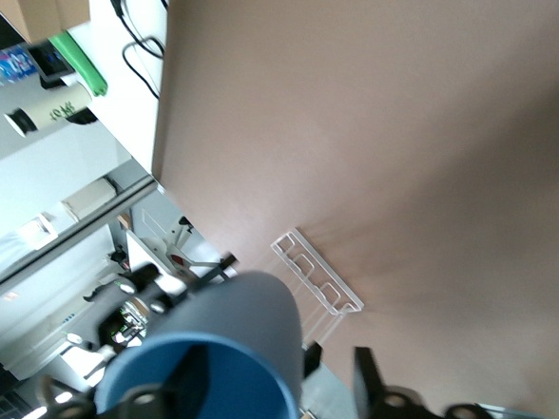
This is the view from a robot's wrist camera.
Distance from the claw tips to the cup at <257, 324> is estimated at 3 cm.
